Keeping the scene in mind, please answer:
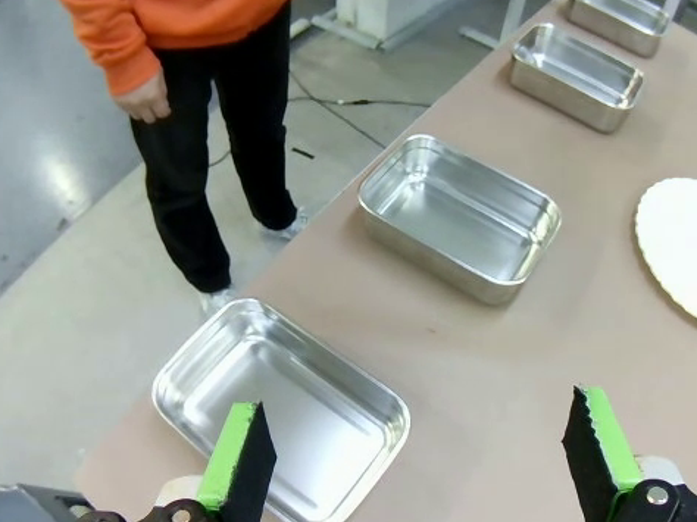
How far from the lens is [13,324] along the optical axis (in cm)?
151.1

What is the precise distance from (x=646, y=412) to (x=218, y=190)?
5.197 feet

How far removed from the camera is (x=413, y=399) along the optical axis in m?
0.457

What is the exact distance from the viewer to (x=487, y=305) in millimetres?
509

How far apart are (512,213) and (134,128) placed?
785 mm

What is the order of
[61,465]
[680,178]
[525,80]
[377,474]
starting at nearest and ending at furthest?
[377,474] < [680,178] < [525,80] < [61,465]

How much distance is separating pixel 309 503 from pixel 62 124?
84.63 inches

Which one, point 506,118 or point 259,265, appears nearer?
point 506,118

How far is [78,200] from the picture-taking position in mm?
1781

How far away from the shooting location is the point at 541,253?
491 mm

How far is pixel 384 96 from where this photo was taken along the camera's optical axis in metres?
2.061

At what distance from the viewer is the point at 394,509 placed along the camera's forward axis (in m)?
0.402

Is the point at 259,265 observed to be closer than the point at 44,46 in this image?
Yes

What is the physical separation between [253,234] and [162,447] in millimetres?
1300

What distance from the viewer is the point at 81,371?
1435mm

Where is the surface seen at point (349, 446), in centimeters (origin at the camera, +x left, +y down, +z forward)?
(0.0, 15.5, 43.0)

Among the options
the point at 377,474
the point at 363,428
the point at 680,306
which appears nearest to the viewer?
the point at 377,474

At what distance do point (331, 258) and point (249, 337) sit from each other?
123 mm

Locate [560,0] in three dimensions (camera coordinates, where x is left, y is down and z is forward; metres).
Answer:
(-0.387, -0.485, 0.853)

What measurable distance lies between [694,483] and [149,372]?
1381 mm

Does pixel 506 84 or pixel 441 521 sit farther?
pixel 506 84

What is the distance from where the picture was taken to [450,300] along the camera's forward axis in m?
0.511

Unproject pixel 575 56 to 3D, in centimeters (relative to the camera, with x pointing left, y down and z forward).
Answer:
(-33.6, -30.8, 70.9)
